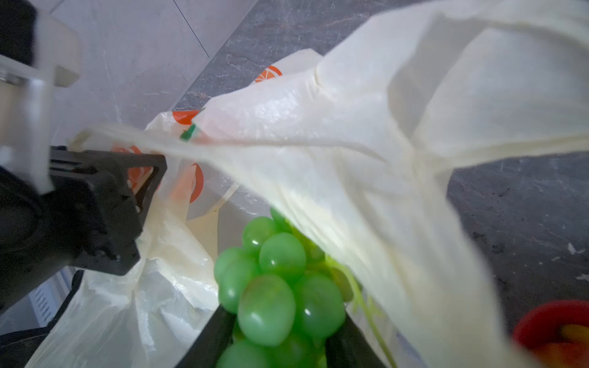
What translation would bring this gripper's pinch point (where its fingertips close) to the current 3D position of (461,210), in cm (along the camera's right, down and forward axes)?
(20.6, -2.2, 14.0)

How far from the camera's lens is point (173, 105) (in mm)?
508

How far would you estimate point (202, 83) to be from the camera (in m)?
0.43

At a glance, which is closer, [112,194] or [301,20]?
[112,194]

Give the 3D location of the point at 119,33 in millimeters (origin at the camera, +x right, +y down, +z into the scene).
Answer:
(-297, -258, 376)

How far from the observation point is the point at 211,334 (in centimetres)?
6.8

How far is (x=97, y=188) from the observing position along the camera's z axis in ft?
0.37

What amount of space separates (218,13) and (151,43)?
17.7 cm

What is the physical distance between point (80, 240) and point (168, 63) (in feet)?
1.51

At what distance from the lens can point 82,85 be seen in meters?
0.37

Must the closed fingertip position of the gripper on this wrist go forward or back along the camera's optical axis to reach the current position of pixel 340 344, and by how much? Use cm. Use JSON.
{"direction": "back", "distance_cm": 2.9}

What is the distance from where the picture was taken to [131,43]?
39.6 cm

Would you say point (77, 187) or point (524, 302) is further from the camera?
point (524, 302)

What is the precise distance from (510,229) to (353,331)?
26.5cm

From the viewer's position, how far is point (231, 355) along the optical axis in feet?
0.20

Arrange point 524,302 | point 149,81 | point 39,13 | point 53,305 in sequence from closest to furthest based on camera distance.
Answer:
point 39,13, point 524,302, point 53,305, point 149,81

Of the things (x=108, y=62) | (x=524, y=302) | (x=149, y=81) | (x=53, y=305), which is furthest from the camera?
(x=149, y=81)

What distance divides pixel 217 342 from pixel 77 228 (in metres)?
0.12

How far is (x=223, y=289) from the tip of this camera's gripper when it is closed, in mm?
32

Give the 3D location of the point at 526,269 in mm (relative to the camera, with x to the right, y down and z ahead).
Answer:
(243, 79, 205)

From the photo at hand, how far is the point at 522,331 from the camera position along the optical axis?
155 millimetres

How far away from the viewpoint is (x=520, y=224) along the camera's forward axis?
0.712 feet

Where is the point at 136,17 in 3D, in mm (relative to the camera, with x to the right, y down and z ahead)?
(-271, -292, 384)

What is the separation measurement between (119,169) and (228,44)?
427mm

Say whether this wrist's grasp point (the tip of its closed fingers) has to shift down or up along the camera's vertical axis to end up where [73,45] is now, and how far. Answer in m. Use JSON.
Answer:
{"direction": "up", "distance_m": 0.124}

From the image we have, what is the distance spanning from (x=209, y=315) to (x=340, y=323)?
6.34 inches

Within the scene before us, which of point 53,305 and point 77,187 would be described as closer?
point 77,187
